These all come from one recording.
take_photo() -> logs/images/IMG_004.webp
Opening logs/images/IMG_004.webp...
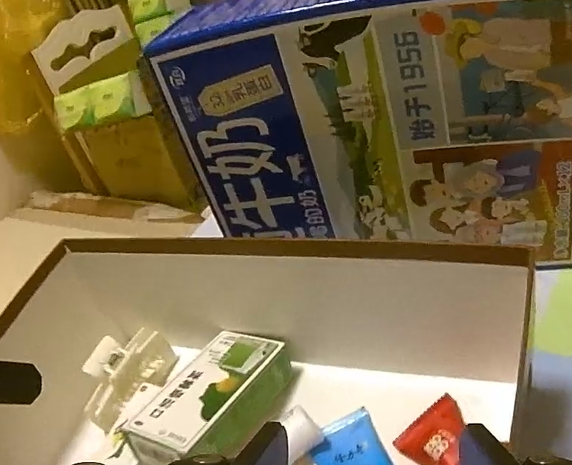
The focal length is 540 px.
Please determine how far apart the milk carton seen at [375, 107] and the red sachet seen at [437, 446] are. Just about 20.8cm.
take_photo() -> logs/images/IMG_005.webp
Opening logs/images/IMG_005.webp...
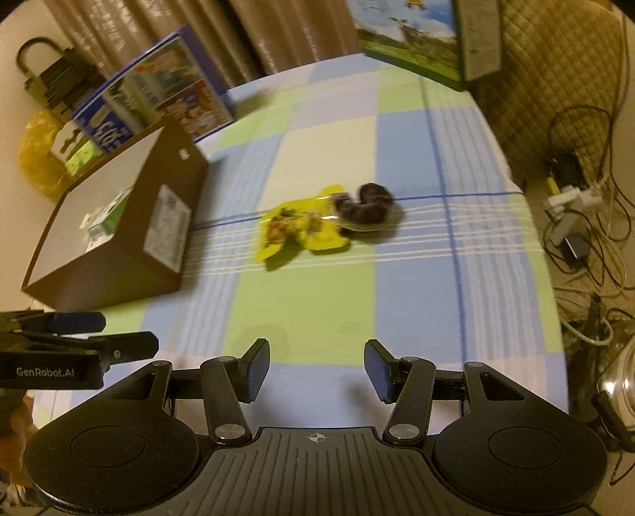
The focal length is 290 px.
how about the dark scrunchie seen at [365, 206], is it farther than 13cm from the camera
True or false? true
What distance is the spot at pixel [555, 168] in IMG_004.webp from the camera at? Looks like 33.0cm.
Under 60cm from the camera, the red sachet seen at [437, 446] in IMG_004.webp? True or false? true
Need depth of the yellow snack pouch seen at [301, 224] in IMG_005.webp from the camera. 30.4cm from the camera.
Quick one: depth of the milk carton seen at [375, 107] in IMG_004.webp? The milk carton seen at [375, 107] in IMG_004.webp sits about 33.6cm away.
